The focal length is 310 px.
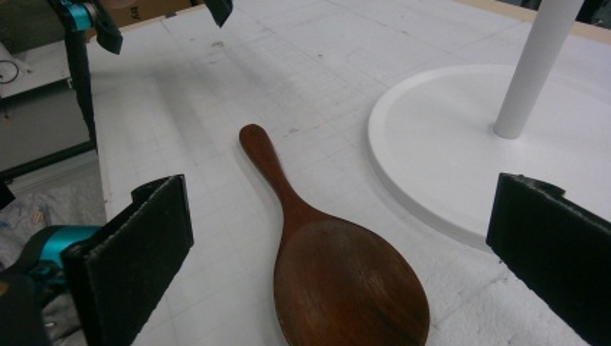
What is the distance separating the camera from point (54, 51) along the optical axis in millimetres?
2068

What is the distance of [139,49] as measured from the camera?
453 mm

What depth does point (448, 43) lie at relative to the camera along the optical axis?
0.368 m

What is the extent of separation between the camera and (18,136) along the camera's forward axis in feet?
4.863

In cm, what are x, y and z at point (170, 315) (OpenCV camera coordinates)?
(-7.6, 8.1, 17.6)

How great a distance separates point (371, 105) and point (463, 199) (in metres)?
0.132

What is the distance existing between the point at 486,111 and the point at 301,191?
16.7 cm

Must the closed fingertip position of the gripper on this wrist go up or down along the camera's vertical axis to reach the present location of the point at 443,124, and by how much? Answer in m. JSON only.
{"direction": "up", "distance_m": 0.045}

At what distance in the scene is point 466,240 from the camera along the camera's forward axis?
0.186 meters

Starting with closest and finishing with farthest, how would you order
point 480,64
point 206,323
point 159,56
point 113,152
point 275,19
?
point 206,323 < point 113,152 < point 480,64 < point 159,56 < point 275,19

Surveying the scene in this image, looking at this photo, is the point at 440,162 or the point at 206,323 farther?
the point at 440,162

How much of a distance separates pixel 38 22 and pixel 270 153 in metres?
2.791

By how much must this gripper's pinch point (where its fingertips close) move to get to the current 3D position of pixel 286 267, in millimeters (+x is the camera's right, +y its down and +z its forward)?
(-19, 46, 62)

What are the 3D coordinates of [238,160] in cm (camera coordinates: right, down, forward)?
(-5.6, -1.0, 26.2)

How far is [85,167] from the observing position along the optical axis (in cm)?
126.0

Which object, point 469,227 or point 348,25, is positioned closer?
point 469,227

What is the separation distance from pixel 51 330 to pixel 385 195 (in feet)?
1.006

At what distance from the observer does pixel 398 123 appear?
10.15 inches

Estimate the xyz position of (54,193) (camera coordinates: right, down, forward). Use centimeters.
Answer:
(-30.7, 2.6, 38.0)

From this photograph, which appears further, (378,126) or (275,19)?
(275,19)

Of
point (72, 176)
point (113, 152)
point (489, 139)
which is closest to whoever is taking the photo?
point (489, 139)

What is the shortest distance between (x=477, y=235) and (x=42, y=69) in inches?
97.72

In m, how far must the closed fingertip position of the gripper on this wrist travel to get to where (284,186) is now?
0.108

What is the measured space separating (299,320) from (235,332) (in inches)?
1.48

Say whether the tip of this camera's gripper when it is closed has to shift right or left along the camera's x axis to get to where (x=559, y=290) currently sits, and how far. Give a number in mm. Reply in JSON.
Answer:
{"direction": "right", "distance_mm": 48}

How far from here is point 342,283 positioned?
167mm

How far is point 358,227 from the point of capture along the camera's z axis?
18.7 cm
